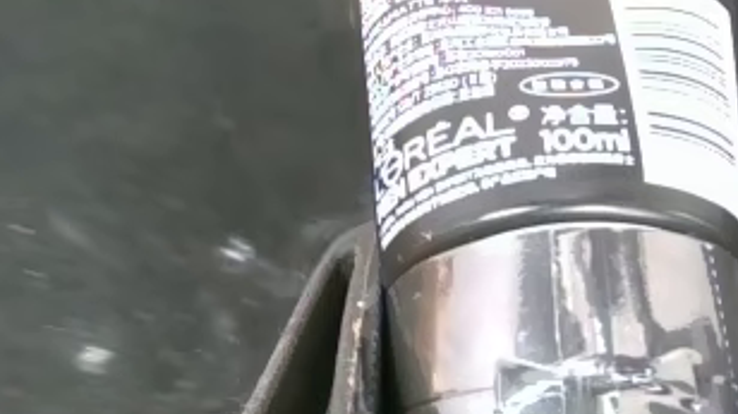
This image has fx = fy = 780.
[request] Give the depth of the black squeeze tube @ column 545, row 53 relative to the camera.
[reply] approx. 99 millimeters
[request] Which is nearest the camera out of the point at column 442, row 75 and the point at column 609, row 374?
[reply] the point at column 609, row 374
[request] What's the camera's distance to the point at column 513, row 262?
[reply] approx. 87 millimeters
[request] What's the distance to the point at column 693, row 20 from the camera position?
[reply] approx. 103 millimeters
